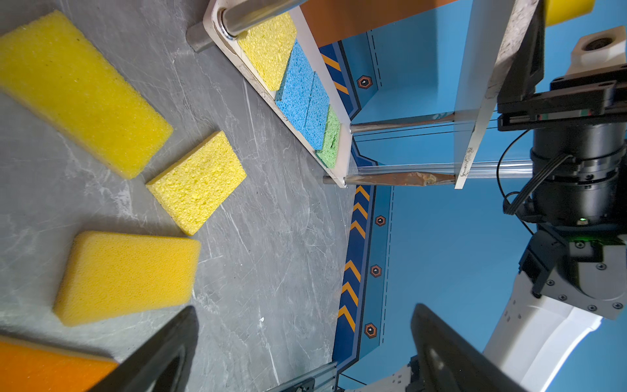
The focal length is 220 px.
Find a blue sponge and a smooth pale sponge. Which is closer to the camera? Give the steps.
Blue sponge: at (295, 91), depth ≈ 36.5 cm
Smooth pale sponge: at (266, 42), depth ≈ 29.7 cm
Comparison: 29.7 < 36.5
Closer to the camera: smooth pale sponge
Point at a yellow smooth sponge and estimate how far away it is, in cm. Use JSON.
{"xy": [127, 272], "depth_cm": 21.0}
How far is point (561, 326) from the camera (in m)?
0.24
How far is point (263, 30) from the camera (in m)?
0.29
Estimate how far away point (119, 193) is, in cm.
22.4
